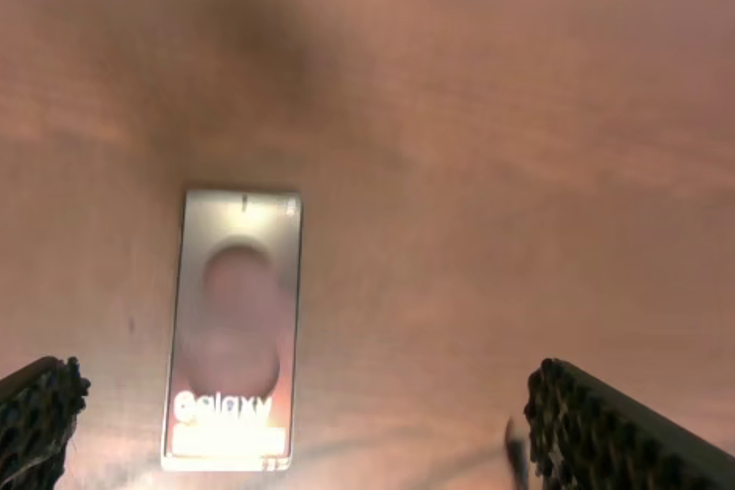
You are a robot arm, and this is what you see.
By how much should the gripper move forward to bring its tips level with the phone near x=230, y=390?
Along the tool axis, the phone sits beyond the tool tip by 6.2 inches.
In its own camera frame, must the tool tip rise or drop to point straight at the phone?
Going by the hand-eye camera, the hand must shift toward the phone down.
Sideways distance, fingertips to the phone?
The sideways correction needed to align the end effector with the phone is 1.8 inches to the left.
